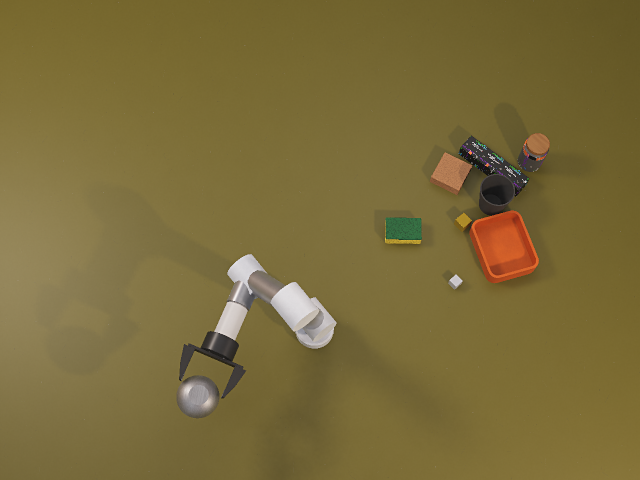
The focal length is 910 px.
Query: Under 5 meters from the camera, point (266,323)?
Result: yes
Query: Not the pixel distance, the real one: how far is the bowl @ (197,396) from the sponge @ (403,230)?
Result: 0.68 meters
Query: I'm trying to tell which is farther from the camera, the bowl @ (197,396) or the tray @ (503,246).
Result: the tray
